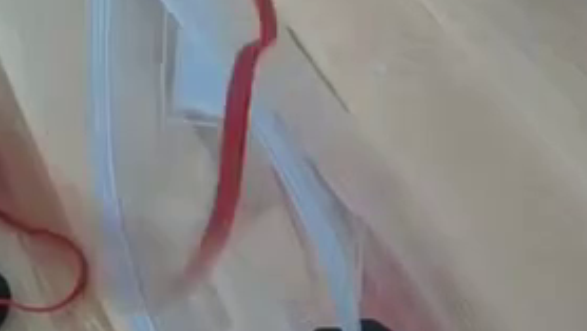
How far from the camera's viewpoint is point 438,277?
0.239m

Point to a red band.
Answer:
(239, 62)

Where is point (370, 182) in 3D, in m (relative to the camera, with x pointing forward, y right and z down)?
(0.263, 0.029, 0.007)

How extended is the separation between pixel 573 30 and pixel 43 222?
0.755 feet

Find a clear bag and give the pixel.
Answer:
(172, 178)

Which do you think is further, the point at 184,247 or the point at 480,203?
the point at 184,247

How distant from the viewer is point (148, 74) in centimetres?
31.7

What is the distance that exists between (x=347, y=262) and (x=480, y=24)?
109mm

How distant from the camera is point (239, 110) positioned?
11.56 inches

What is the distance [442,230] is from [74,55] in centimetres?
19.8

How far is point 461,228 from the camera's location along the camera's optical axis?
245 millimetres

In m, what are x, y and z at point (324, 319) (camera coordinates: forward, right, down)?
(0.244, 0.011, 0.056)

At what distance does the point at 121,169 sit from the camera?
0.980 ft

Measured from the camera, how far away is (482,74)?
0.884 feet

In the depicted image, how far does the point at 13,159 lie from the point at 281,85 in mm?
132

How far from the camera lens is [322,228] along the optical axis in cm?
25.7

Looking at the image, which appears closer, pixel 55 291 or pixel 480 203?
pixel 480 203

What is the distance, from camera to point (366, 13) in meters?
0.298
